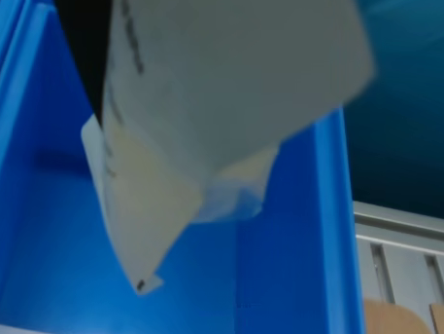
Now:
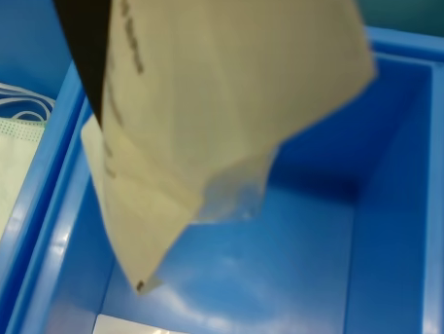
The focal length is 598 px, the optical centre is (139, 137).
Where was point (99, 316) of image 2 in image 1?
out of view
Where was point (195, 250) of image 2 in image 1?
[92, 258]
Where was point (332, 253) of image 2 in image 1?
[221, 257]
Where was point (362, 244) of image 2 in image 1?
[250, 244]
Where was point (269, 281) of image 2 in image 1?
[165, 285]
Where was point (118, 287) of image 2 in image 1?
[12, 297]
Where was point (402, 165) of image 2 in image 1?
[289, 160]
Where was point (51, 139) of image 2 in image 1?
out of view
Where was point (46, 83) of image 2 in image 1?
out of view
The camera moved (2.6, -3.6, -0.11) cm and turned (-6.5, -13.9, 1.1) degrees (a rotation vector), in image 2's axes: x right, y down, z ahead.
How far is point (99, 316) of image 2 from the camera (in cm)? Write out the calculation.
In image 1: out of view, so can't triangulate
Depth by eye ≈ 32.3 cm
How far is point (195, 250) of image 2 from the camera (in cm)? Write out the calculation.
In image 1: (92, 258)
Lens distortion: small
Without the rotation = (92, 258) rotated by (6.5, 13.9, -1.1) degrees = (239, 189)
Disparity in y = 189 - 250 = -61 px
Pixels from centre = 189 - 137 = 52 px
Depth = (focal length * move down - pixels from centre * move ahead) / disparity = (598 * (-3.6) - 52 * (-0.11)) / (-61) = (-2152.8 - (-5.72)) / (-61) = -2147.08 / (-61) = 35.2 cm
